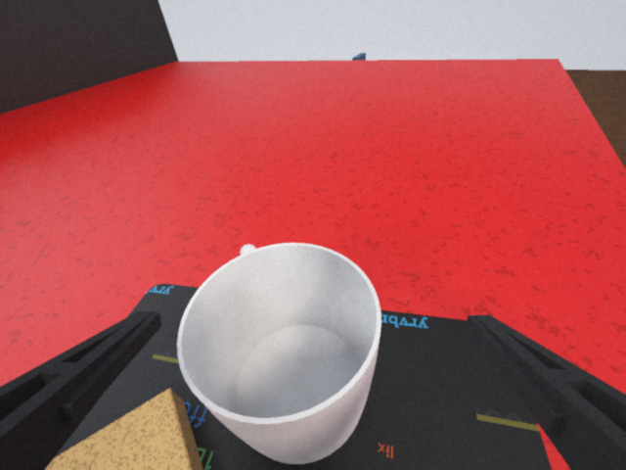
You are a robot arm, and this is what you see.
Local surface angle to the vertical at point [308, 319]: 6°
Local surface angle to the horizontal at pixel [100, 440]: 0°
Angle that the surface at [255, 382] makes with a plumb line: 90°
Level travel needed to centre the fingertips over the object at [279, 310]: 2.9 centimetres
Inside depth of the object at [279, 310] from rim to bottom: 7.1 centimetres
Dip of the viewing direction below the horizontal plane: 41°
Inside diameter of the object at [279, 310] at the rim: 8.1 centimetres
